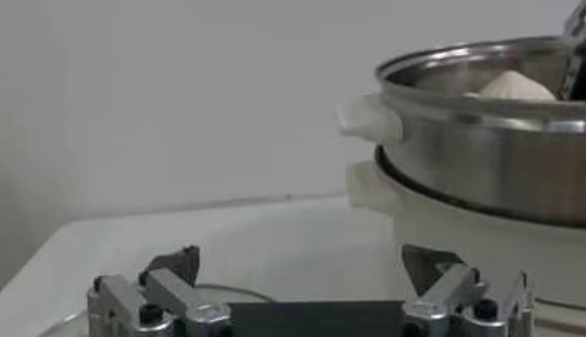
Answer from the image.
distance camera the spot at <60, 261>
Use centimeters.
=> That's 61.4 cm.
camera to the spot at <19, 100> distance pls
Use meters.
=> It's about 0.676 m away.
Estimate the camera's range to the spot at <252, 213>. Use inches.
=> Estimated at 27.5 in.
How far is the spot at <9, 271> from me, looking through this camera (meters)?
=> Depth: 0.759 m.
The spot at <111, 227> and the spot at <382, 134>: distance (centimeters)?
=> Around 46.6 cm.
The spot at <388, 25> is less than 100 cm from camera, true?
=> Yes
